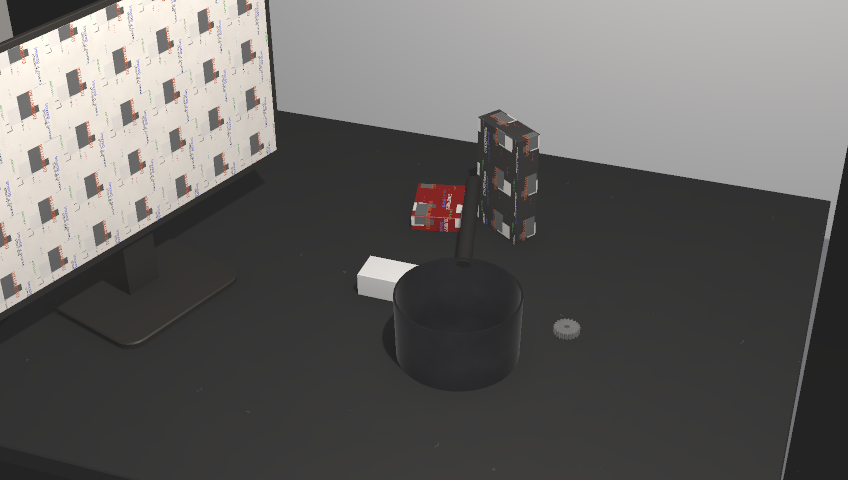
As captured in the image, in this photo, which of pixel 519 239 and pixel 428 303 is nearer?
pixel 428 303

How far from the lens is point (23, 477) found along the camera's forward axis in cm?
268.6

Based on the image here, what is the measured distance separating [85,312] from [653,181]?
911 millimetres

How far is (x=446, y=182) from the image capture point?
215.6cm

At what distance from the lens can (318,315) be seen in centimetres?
186.3

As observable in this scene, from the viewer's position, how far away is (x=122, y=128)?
1754 millimetres

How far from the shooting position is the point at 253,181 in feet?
7.098

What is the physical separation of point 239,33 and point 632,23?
68.3 cm

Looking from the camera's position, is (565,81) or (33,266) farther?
(565,81)

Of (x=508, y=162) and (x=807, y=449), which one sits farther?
(x=807, y=449)

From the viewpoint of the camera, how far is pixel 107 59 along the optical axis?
5.551ft

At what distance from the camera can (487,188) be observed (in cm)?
201.4

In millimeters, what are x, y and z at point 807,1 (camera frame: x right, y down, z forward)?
(595, -370, 2076)

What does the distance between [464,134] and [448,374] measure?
79.4 cm

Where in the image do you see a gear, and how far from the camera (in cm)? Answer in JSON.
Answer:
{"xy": [566, 329], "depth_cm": 181.8}

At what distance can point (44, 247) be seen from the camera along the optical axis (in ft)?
5.622

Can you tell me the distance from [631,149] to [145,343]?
942 millimetres

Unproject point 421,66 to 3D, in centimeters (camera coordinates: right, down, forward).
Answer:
(-0.4, -30.7, 237.0)
